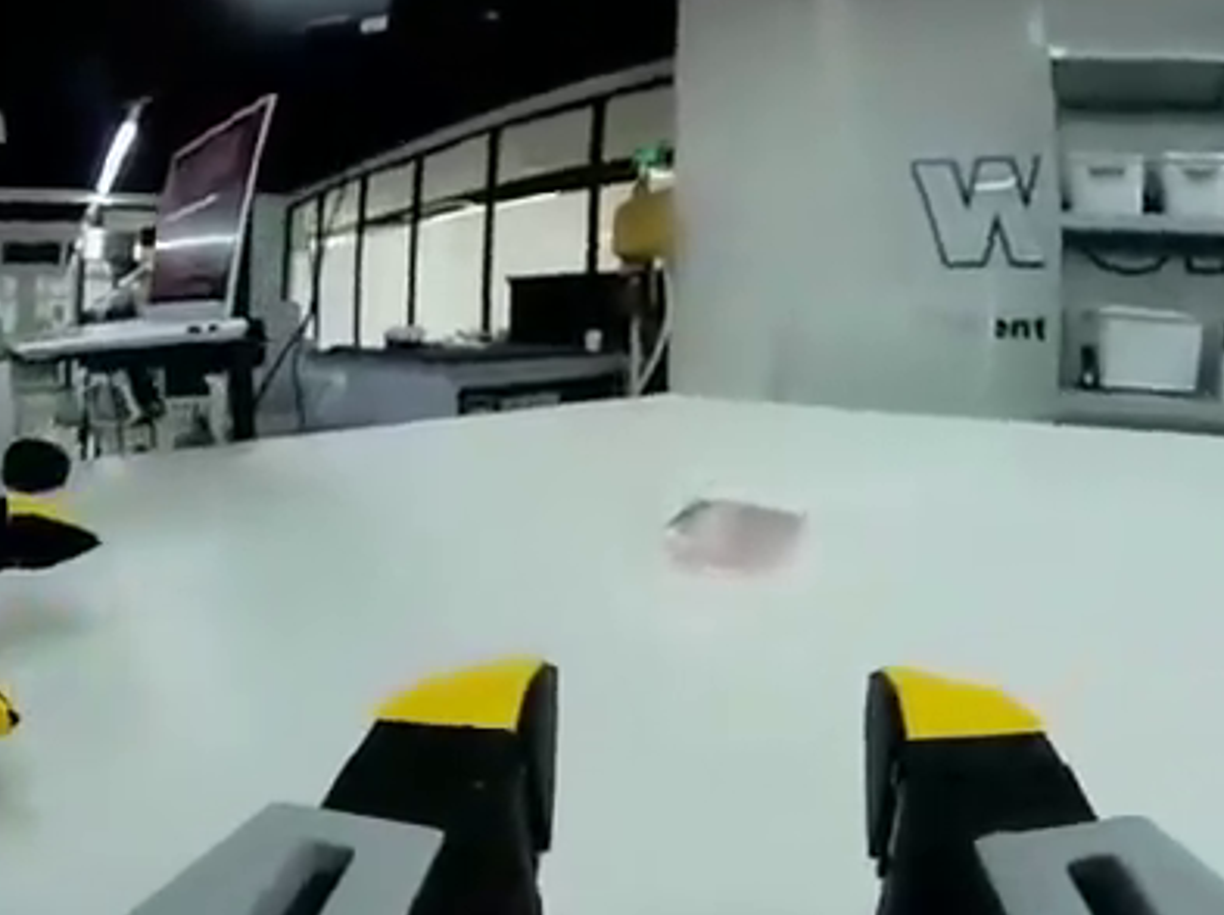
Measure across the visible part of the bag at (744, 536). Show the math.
True size ≈ 7.7 cm
Opposite edges: (664, 536), (798, 536)
Apparent size = 798 - 664 = 134 px
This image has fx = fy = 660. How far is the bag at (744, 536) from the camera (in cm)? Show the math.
Distance from the camera = focal length * true size / apparent size = 660 * 7.7 / 134 = 37.9 cm
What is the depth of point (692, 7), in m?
2.923
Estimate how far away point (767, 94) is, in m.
2.787
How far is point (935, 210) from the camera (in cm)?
254.8
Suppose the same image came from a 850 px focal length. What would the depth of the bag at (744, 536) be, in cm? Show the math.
Distance from the camera = focal length * true size / apparent size = 850 * 7.7 / 134 = 48.8 cm
